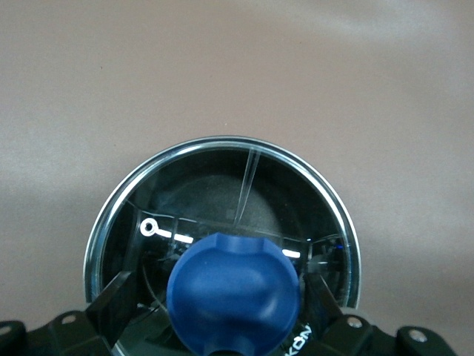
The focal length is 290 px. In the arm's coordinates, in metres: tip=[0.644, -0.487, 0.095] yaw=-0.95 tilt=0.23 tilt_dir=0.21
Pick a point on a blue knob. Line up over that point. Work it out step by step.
Blue knob: pixel (233, 293)
Going straight down, the gripper lands at: (221, 289)
Offset right in the image ≈ 0.005 m
Offset up in the image ≈ 0.009 m
Image right, in the arm's axes = (cos(yaw), sin(yaw)) = (cos(-0.95), sin(-0.95)) = (0.582, -0.813)
Image up, in the arm's axes = (-sin(yaw), cos(yaw)) = (0.813, 0.582)
Move = offset right × image right + offset up × image up = 0.005 × (0.582, -0.813) + 0.009 × (0.813, 0.582) = (0.010, 0.001) m
New position = tip + move = (0.644, -0.487) + (0.010, 0.001) = (0.654, -0.486) m
Length of the move = √(0.010² + 0.001²) = 0.010 m
Lined up already (within 0.02 m)? 0.010 < 0.02, so yes
